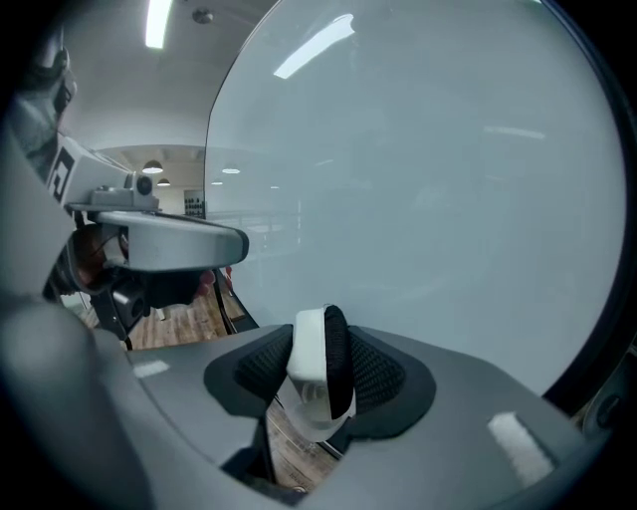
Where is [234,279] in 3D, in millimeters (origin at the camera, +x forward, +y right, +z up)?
(414, -257, -80)

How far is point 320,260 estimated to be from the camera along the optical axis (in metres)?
0.145

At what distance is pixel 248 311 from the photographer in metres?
0.371

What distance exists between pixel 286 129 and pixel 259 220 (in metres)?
0.136

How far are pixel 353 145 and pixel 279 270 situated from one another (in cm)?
17.3

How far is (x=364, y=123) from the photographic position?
8.7cm

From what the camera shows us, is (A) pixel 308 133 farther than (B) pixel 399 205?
Yes

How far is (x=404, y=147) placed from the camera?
0.075 m

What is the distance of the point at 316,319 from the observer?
0.343ft

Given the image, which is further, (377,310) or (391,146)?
(377,310)

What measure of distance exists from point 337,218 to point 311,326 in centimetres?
8.6

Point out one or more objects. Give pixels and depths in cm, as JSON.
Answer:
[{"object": "eraser", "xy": [309, 360], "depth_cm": 8.8}]

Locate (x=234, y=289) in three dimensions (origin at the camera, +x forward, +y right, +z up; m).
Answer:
(0.439, -0.274, -0.117)

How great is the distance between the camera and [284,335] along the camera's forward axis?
3.65 inches

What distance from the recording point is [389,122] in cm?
7.6

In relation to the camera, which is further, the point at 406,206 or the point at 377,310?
the point at 377,310

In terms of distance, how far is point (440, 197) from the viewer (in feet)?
0.225

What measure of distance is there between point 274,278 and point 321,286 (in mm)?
102
